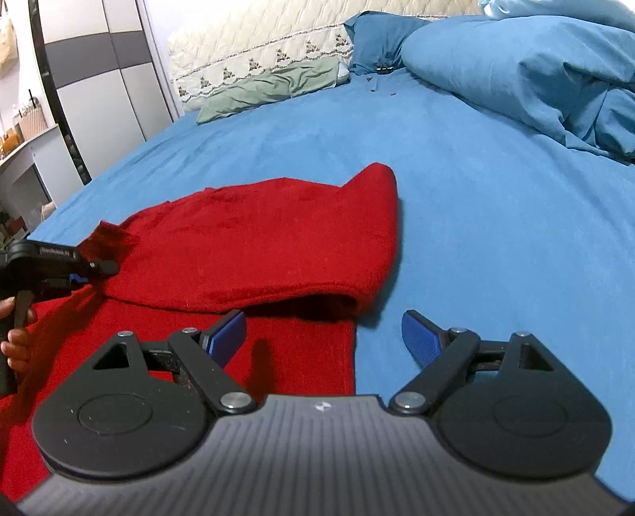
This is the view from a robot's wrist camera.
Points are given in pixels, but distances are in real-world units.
Q: What is the direct line distance between the spot at pixel (564,198) and the spot at pixel (207,402)?
A: 11.6 in.
Q: Is the spot at pixel (264,146) less than 10 in from the camera? Reply YES or NO.
A: NO.
Q: What's the camera depth reading for the spot at pixel (576,232)?
A: 6.6 in.
Q: Answer this for the image: the spot at pixel (308,89) closer to the camera than the spot at pixel (517,141)? Reply YES or NO.
A: NO.
Q: How far off is the spot at pixel (368,31) from whoever took this picture?
A: 41.0 in.
